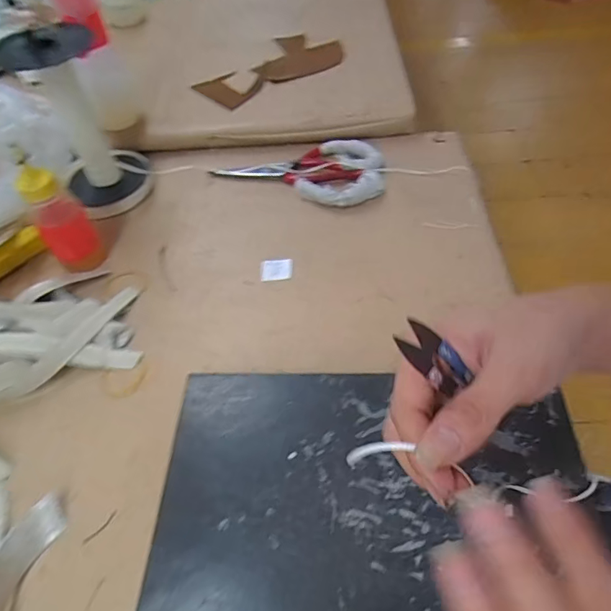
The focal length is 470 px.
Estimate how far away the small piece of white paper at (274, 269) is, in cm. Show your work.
Edge pixels: (260, 271), (292, 269)
Physical size ≈ 3.5 cm
Apparent size = √((292 − 260)² + (271 − 269)²) = 32 px
Depth = focal length × physical size / apparent size = 470 × 3.5 / 32 = 51.4 cm
